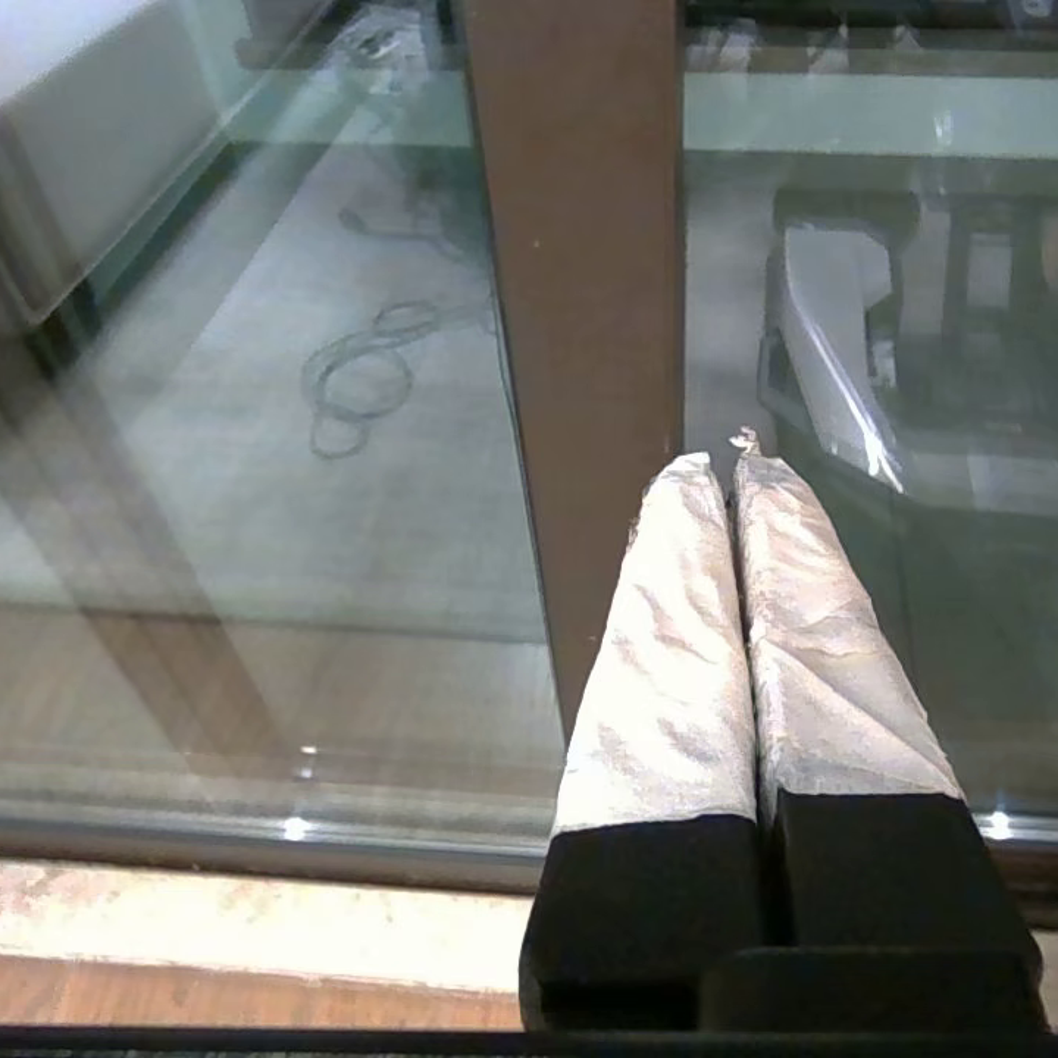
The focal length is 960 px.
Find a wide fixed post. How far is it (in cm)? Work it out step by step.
Location: (578, 296)
Endpoints: (510, 367), (683, 347)
Apparent size = √((683 - 510)² + (367 - 347)²) = 174 px
True size ≈ 9.2 cm
Distance from the camera = focal length · true size / apparent size = 960 · 9.2 / 174 = 50.8 cm
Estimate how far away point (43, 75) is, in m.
0.457
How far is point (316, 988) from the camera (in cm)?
96.4
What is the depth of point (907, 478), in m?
0.621
